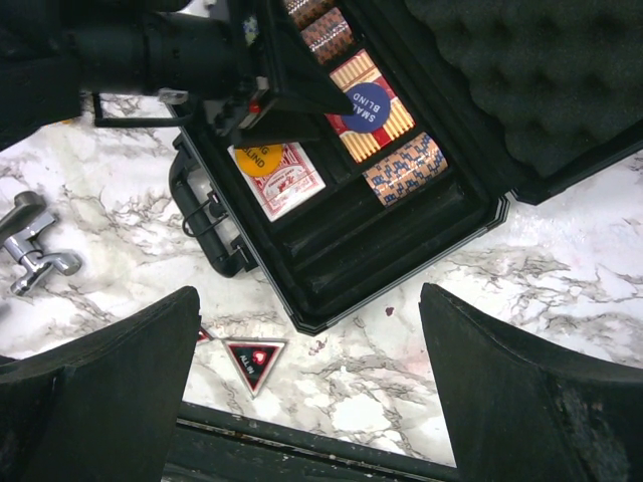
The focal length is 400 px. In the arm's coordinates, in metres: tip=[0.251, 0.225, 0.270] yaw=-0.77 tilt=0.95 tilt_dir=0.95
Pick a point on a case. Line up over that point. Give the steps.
Case: at (492, 90)
Spot straight below the gripper: (369, 279)
Error right in the picture ≈ 0.108 m
Error up in the picture ≈ 0.152 m
Picture right, in the arm's axes = (cos(yaw), sin(yaw)) = (cos(-0.77), sin(-0.77)) = (0.718, -0.696)
Picture up, in the arm's axes = (-sin(yaw), cos(yaw)) = (0.696, 0.718)
Move = error right × picture right + error up × picture up = 0.108 × (0.718, -0.696) + 0.152 × (0.696, 0.718) = (0.183, 0.034) m
New position = tip + move = (0.251, 0.225) + (0.183, 0.034) = (0.434, 0.259) m
Length of the move = √(0.183² + 0.034²) = 0.186 m
Lined up already (within 0.02 m)? 0.186 ≥ 0.02, so no
